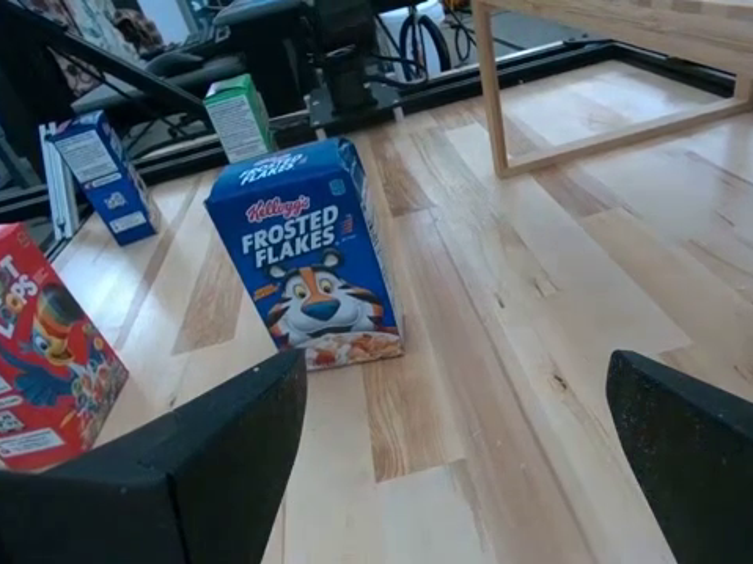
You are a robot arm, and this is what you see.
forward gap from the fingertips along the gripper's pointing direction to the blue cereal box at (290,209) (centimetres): 15
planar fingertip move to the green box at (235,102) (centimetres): left: 18, up: 5
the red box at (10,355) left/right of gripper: left
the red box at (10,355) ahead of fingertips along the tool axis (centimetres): 13
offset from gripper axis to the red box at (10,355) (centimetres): left: 22, down: 7
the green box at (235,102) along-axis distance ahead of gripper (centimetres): 41
